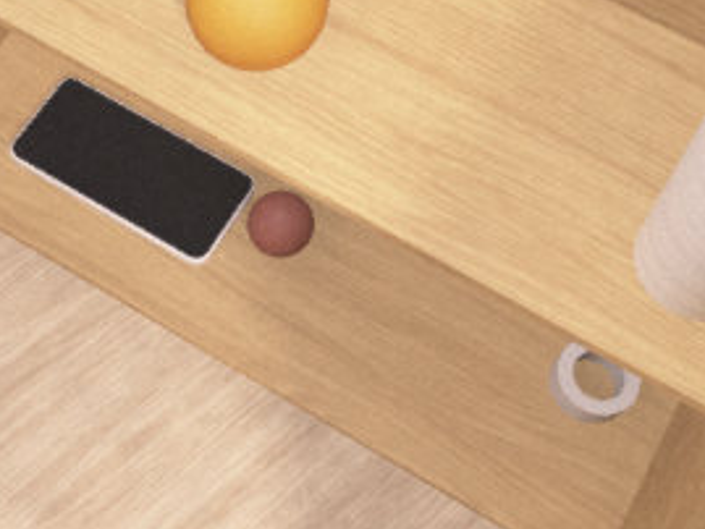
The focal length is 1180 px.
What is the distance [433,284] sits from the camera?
2.527 feet

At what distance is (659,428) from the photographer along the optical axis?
2.468 ft

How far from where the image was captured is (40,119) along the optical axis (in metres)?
0.770

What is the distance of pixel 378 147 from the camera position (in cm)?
50.1
